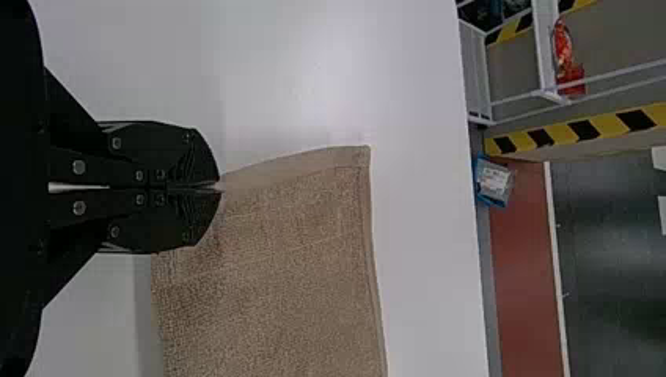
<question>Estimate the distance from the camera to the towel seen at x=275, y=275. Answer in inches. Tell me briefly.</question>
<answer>I'd say 9.1 inches.</answer>
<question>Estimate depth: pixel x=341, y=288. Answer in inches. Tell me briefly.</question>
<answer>It's roughly 9.9 inches from the lens.</answer>
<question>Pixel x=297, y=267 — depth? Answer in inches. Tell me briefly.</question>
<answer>Maybe 9.4 inches.</answer>
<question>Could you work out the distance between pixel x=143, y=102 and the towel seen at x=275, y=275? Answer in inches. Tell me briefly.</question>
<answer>Roughly 5.3 inches.</answer>
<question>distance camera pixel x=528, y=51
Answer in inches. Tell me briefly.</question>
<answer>It's 70.4 inches away.</answer>
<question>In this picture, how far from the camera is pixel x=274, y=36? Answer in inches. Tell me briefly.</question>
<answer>10.2 inches from the camera.</answer>
